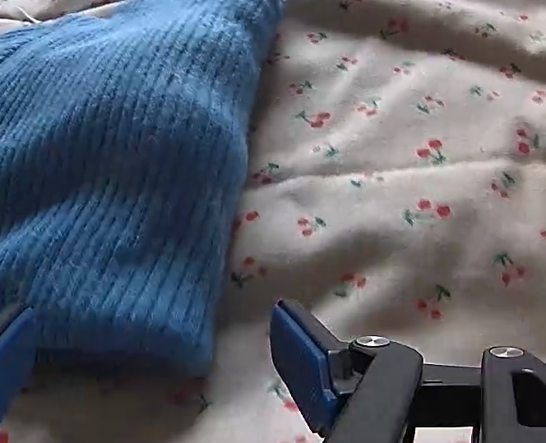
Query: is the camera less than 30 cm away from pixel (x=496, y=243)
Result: yes
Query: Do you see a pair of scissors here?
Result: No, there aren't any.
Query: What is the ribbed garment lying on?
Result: A patterned cloth
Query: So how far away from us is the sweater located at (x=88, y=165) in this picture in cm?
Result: 23.7 cm
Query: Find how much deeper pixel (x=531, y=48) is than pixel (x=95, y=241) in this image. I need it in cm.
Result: 8.9 cm
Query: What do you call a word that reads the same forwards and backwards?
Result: A palindrome
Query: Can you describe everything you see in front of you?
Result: A blue ribbed knit garment lies on the left, on a pale beige fabric printed with small red cherries and green leaves. The fabric is a little wrinkled. My black gripper, with blue pads on its fingers, reaches in from the bottom of the view.
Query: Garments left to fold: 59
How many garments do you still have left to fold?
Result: 59 garments
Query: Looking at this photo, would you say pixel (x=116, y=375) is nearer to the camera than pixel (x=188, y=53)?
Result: yes
